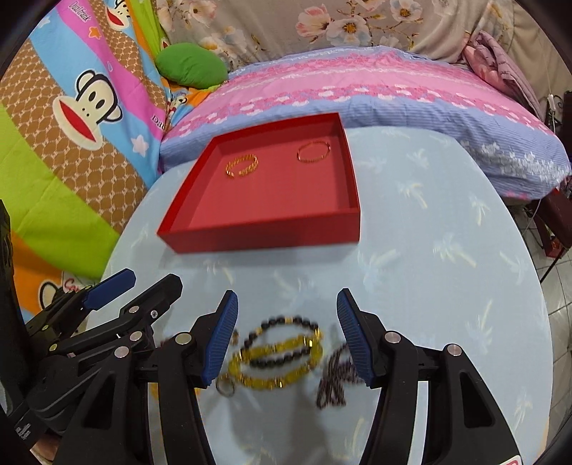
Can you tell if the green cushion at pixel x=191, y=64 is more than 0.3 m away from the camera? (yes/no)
Yes.
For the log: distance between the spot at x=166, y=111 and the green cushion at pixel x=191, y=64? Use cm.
32.9 cm.
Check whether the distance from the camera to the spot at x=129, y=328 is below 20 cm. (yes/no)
Yes.
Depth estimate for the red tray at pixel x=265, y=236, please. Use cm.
22.9 cm.
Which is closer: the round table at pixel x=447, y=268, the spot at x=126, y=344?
The spot at x=126, y=344.
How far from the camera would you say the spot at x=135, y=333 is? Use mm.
77 mm.
